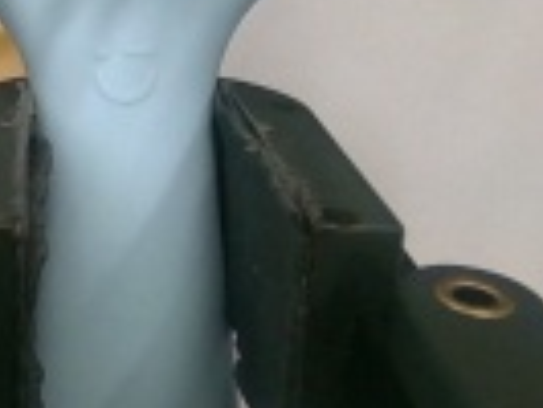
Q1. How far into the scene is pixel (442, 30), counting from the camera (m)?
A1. Estimated at 0.366 meters.

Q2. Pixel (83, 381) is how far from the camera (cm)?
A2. Estimated at 8.5 centimeters.

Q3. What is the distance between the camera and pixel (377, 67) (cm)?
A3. Roughly 36.2 centimeters from the viewpoint.

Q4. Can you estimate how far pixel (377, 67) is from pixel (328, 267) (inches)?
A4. The distance is about 11.6 inches.

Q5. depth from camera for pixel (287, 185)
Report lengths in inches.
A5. It's roughly 3.2 inches from the lens.

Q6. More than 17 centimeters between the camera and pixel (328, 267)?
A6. nope

